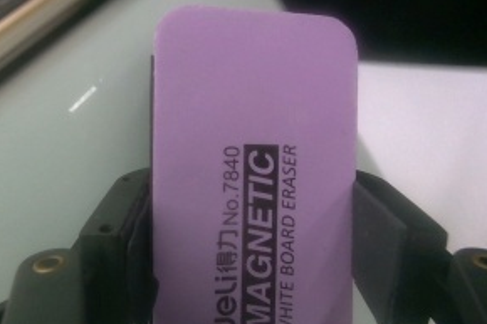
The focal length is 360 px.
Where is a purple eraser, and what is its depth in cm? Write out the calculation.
Location: (254, 120)
Endpoints: (153, 190), (349, 193)
Span in the image = sqrt((349 - 153)^2 + (193 - 190)^2) = 196 px
Real span: about 4.3 cm
Distance = focal length * real span / span in the image = 360 * 4.3 / 196 = 7.9 cm
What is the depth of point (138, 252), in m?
0.071
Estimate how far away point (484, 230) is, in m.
0.291
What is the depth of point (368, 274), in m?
0.075
